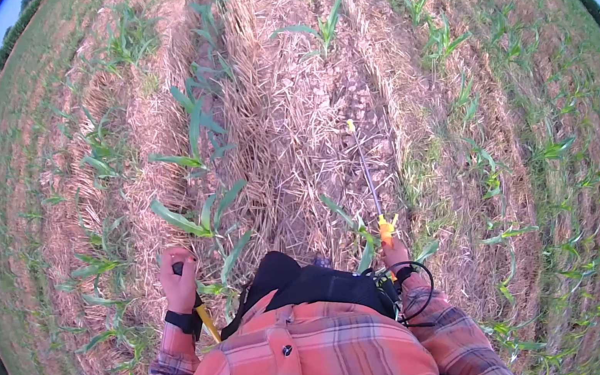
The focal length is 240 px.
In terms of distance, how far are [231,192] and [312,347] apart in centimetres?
86.4

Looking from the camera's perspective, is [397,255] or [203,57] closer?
[397,255]

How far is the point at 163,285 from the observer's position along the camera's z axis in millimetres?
332

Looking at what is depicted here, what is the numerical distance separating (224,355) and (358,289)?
224 mm

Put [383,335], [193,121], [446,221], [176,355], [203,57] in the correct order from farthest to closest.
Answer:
[203,57], [446,221], [193,121], [176,355], [383,335]

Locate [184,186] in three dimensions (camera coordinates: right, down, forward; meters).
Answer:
(-0.650, -0.008, 1.221)

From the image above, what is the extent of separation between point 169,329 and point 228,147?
3.356ft

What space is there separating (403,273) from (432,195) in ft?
2.87

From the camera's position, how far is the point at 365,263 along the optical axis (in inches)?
31.89

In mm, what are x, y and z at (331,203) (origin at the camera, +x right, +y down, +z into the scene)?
(133, 70, 1003)

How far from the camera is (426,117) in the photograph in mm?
1241

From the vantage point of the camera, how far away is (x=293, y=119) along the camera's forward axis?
1.31m

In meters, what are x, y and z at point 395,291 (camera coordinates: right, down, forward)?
(0.223, 0.243, 0.489)

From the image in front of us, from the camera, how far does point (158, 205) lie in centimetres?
82.8

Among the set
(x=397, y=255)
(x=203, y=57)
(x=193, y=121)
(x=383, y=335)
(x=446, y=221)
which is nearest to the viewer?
(x=383, y=335)

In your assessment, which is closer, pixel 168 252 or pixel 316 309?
pixel 316 309

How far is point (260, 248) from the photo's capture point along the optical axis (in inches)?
46.78

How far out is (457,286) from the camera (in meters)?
1.06

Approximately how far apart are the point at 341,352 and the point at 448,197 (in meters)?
1.27

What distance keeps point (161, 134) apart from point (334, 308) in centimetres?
151.9

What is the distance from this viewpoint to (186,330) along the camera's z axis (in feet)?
1.04

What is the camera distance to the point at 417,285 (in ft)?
1.41

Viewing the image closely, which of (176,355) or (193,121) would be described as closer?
(176,355)
